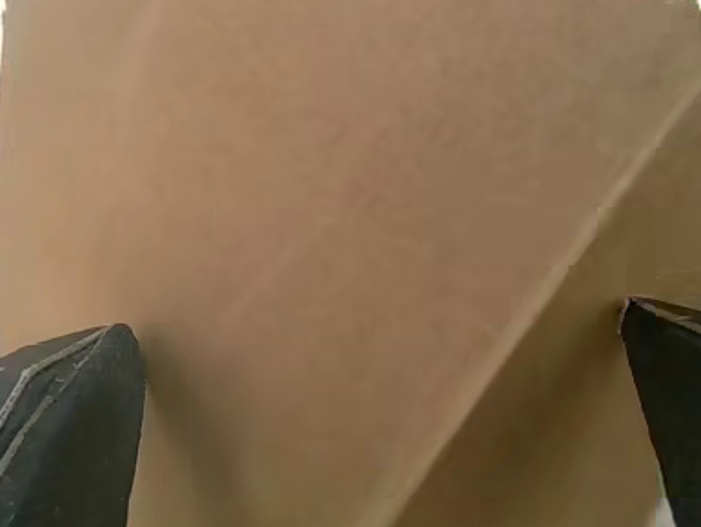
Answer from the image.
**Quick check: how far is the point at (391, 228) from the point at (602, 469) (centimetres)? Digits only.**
4.7

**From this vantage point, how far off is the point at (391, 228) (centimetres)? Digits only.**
8.1

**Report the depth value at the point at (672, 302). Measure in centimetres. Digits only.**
9.3

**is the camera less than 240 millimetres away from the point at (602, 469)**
Yep

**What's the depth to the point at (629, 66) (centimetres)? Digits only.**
7.2

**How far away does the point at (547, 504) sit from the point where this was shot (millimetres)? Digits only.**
100

